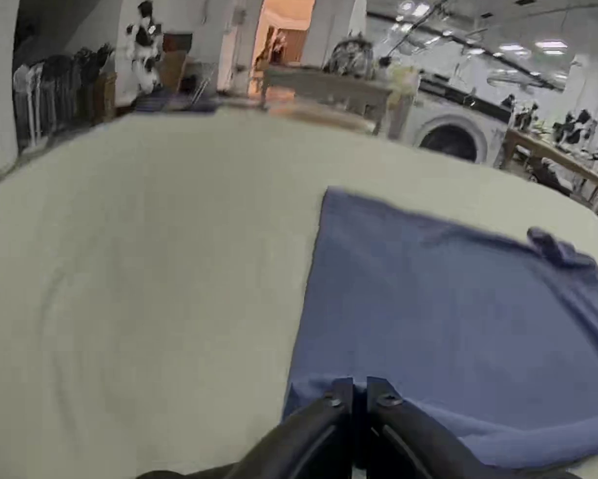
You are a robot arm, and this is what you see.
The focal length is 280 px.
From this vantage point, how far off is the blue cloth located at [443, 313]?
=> It's 27.1 cm away.
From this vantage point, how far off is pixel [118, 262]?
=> It's 28.0 cm away.
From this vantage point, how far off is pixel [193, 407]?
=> It's 17.5 cm away.
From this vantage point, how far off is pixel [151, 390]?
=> It's 17.9 cm away.
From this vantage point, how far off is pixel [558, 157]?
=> It's 115.5 cm away.
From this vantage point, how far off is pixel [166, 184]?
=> It's 42.9 cm away.
